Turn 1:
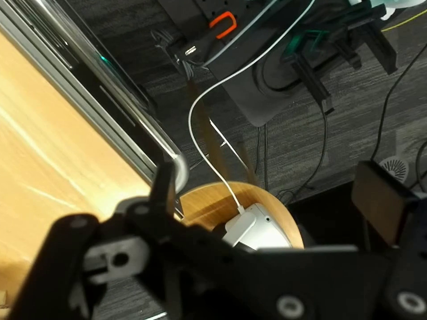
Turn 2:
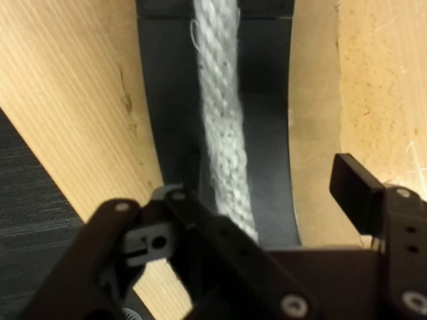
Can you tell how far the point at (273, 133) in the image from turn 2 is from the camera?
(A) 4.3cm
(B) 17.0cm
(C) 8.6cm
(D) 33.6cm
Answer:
B
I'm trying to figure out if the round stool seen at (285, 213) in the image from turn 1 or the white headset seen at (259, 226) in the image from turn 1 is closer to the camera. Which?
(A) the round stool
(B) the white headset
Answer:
B
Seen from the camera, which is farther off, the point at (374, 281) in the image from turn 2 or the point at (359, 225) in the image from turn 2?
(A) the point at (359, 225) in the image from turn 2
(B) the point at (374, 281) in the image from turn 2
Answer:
A
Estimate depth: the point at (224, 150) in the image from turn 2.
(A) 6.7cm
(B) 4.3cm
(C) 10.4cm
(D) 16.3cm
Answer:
D
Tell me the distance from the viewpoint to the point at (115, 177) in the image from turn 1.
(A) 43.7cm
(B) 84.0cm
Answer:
A
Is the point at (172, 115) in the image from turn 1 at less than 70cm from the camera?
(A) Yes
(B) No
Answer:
B
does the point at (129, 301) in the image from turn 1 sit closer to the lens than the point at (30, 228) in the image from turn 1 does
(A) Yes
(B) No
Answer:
B
